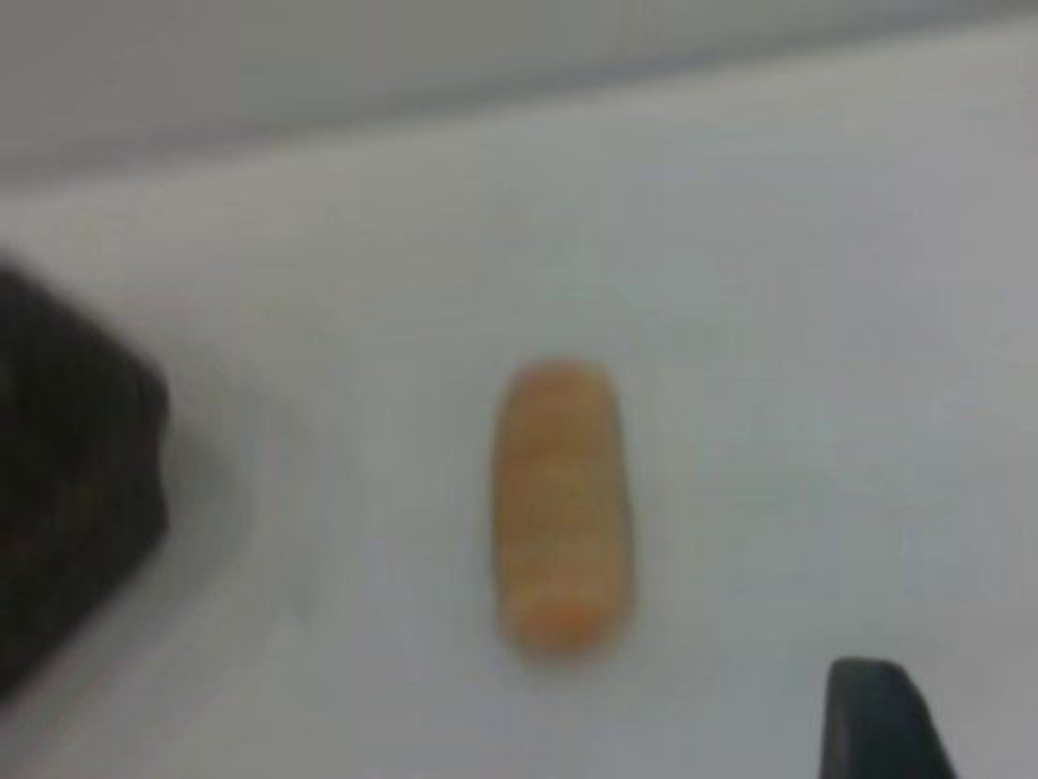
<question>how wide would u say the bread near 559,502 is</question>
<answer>63 mm</answer>
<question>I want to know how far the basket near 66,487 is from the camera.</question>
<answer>512 mm</answer>
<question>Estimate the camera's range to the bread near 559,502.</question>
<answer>501 mm</answer>
